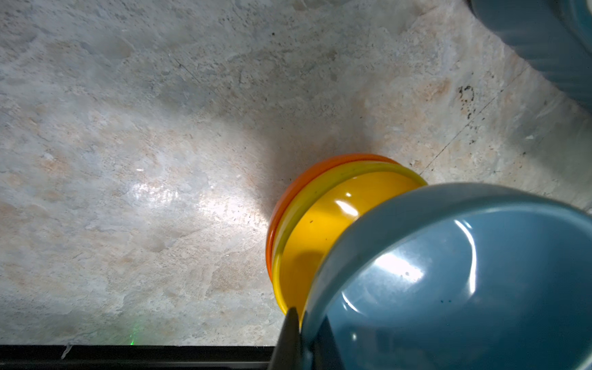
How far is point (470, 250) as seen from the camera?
0.10 metres

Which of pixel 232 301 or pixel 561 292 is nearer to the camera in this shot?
pixel 561 292

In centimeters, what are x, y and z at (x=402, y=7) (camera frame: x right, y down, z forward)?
(7.6, -11.7, 16.1)

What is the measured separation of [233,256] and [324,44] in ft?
0.55

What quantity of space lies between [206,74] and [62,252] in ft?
0.49

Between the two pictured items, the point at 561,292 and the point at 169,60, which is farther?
the point at 169,60

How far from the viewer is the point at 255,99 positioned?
15.8 centimetres

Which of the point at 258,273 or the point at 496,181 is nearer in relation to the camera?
the point at 258,273

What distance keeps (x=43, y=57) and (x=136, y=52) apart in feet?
0.14

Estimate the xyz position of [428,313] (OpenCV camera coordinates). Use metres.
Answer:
(0.070, 0.064, 0.119)

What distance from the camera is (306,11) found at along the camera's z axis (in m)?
0.15

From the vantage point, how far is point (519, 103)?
217mm

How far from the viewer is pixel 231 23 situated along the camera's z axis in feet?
0.46

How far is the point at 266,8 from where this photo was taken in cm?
14.2

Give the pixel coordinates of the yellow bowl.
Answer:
[321,232]

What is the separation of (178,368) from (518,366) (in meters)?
0.26

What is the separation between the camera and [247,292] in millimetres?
211

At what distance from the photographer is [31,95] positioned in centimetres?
13.0
